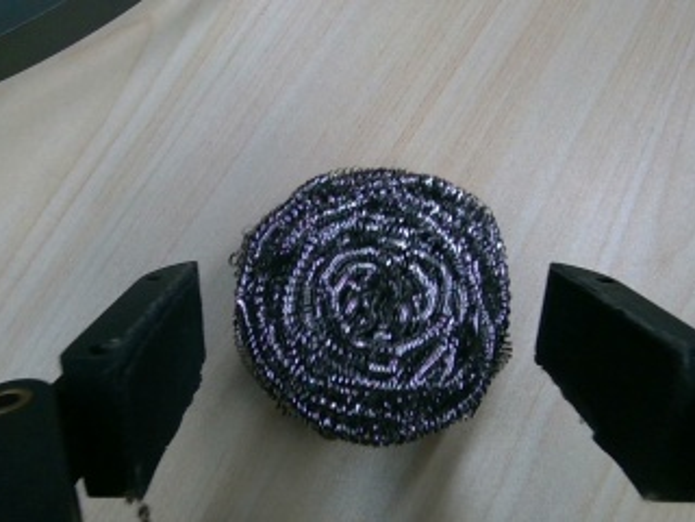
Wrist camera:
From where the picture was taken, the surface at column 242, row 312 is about 3.6 in away.
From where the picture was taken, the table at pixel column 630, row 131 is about 5.7 in away.
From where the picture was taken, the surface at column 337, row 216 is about 3.7 in away.
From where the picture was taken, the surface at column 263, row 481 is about 4.6 in away.
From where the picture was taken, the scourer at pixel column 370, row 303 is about 3.5 in away.
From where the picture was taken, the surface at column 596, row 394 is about 3.3 in away.
